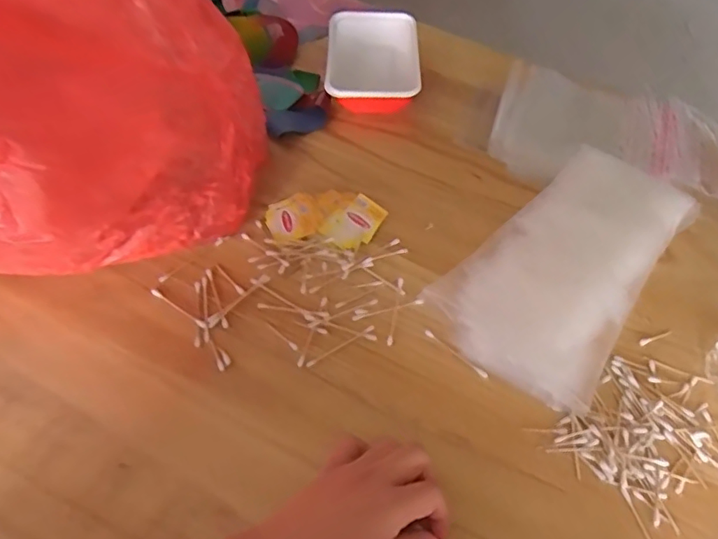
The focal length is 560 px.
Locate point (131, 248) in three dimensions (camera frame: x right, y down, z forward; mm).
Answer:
(-214, -21, 565)

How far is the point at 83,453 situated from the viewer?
1.615ft

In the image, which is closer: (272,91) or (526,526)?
(526,526)

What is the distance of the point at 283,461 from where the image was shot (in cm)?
48.1

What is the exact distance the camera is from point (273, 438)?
491 mm

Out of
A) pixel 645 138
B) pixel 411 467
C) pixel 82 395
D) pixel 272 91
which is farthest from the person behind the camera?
pixel 272 91

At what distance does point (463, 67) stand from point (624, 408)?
485mm

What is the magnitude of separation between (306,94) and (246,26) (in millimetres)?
144

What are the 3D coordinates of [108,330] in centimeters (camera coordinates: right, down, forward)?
(-23.0, 5.6, 55.9)

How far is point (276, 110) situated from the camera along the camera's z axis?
0.69 meters

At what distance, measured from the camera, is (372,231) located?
0.60 meters

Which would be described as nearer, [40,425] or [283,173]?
[40,425]

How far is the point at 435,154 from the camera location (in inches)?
25.42

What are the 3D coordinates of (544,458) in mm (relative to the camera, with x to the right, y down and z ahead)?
(157, 159, 461)

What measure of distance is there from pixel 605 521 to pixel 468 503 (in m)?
0.11

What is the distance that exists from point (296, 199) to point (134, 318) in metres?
0.20

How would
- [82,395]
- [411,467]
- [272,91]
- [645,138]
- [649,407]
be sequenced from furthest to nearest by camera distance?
1. [272,91]
2. [645,138]
3. [82,395]
4. [649,407]
5. [411,467]

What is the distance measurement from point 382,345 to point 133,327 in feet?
0.77

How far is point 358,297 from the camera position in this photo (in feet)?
1.82

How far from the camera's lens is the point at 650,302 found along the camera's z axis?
1.740 ft

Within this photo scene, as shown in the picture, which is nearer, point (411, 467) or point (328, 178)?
point (411, 467)

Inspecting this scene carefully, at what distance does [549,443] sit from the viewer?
465 millimetres

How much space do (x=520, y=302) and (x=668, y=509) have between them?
0.20m
